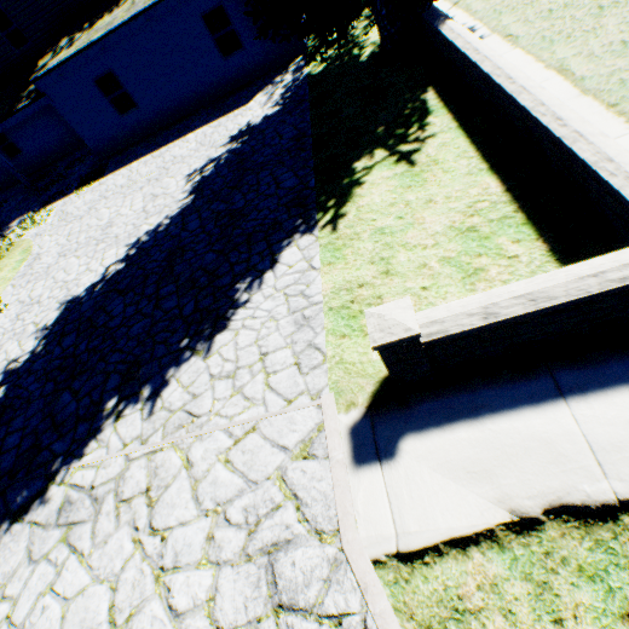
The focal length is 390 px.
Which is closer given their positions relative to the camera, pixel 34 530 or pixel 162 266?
pixel 34 530

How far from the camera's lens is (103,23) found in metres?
14.7

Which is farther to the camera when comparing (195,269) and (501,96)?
(195,269)

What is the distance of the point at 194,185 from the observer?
34.5 feet

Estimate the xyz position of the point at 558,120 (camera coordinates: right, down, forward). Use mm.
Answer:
(2892, -2307, 4554)

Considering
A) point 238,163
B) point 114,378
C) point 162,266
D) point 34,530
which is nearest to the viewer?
point 34,530

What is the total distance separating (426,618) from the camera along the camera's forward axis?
9.21 feet

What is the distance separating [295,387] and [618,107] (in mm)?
5889

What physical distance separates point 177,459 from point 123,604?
1445 mm

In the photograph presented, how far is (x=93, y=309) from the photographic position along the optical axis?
27.4ft

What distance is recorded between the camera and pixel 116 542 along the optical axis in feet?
14.3

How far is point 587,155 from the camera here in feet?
13.3

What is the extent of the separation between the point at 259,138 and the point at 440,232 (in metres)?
7.32

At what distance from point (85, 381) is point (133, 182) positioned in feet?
28.7

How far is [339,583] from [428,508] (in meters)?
0.96

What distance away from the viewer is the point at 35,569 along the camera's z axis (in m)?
4.59

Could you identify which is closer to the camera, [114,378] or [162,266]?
[114,378]

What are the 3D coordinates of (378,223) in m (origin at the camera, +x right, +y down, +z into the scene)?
(1.01, -1.46, 6.13)

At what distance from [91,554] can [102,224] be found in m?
9.85

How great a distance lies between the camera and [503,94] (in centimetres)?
577

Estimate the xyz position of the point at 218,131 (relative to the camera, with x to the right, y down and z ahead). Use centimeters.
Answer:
(-317, -606, 1274)

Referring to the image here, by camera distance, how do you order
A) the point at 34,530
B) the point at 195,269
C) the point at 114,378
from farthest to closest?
the point at 195,269, the point at 114,378, the point at 34,530

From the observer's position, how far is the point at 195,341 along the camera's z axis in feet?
20.2
